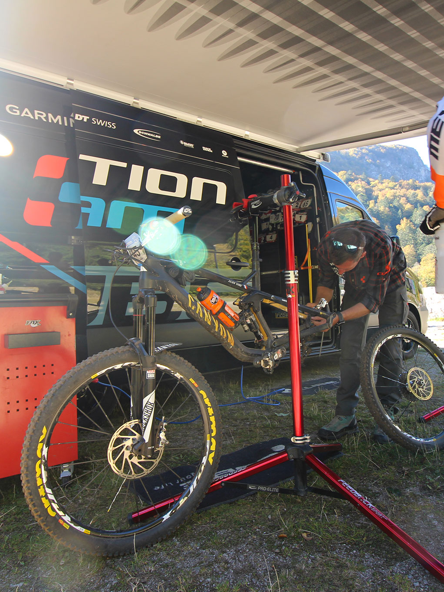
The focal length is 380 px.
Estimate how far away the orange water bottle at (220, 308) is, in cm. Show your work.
Opposite edges: (197, 288), (236, 324)
Physical span ≈ 31.0 cm
Span in pixels = √((236 − 197)² + (324 − 288)²) = 53 px
Distance = focal length × physical span ÷ span in pixels = 380 × 31.0 ÷ 53 = 222.3 cm
